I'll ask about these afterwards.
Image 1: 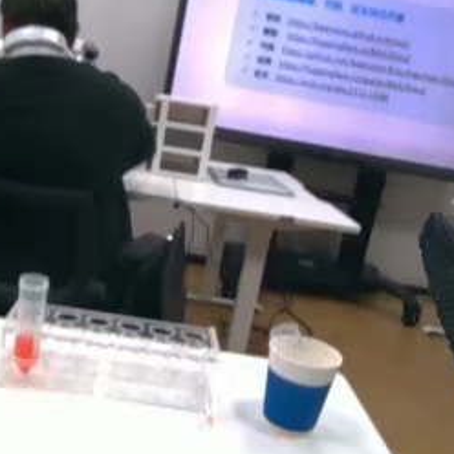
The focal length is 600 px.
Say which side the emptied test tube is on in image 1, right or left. left
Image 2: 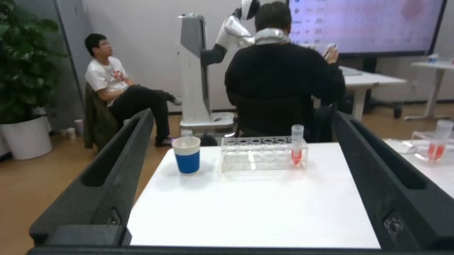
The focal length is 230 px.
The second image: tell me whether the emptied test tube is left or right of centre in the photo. right
